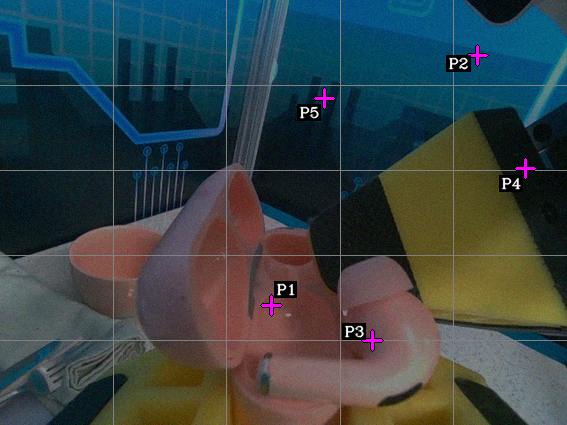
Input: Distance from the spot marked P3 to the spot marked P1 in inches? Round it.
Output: 1 inch
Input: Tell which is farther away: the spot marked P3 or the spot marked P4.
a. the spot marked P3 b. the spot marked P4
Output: b.
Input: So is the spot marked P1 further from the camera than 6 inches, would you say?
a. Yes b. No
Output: b.
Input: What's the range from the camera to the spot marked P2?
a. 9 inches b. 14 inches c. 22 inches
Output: c.
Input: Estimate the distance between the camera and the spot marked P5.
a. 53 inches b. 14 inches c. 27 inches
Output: c.
